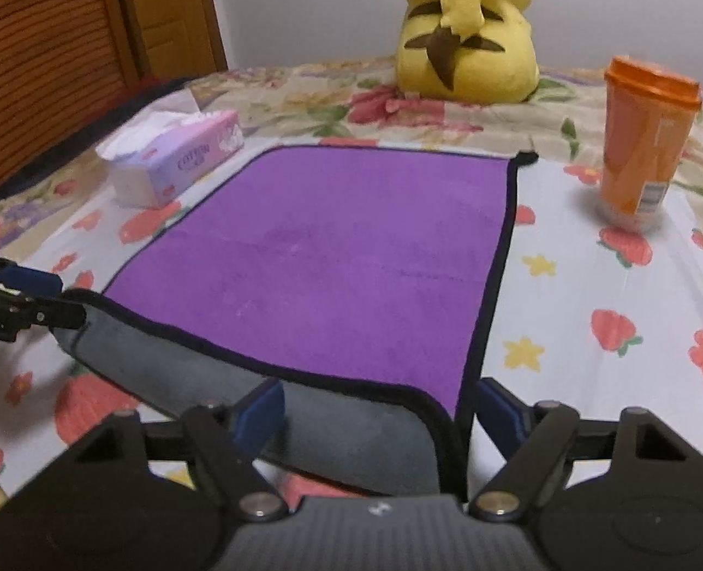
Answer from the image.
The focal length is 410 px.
estimated 3D distance, point (287, 421) to point (481, 227):
204 millimetres
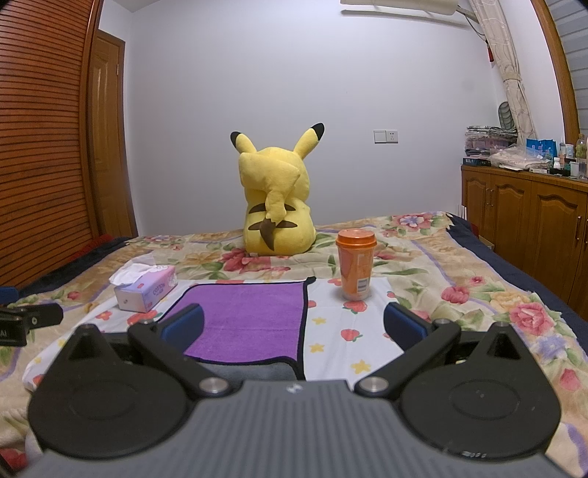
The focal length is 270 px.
estimated 3D distance, point (233, 396) to point (435, 161):
2045 millimetres
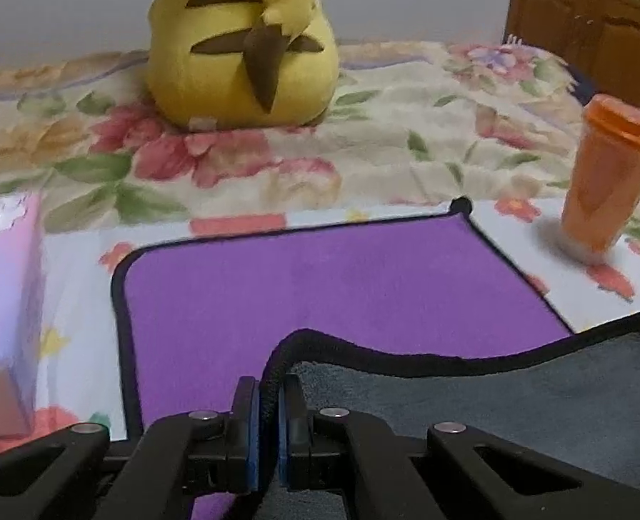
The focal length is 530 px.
estimated 3D distance, point (258, 79) to point (603, 178):
359 millimetres
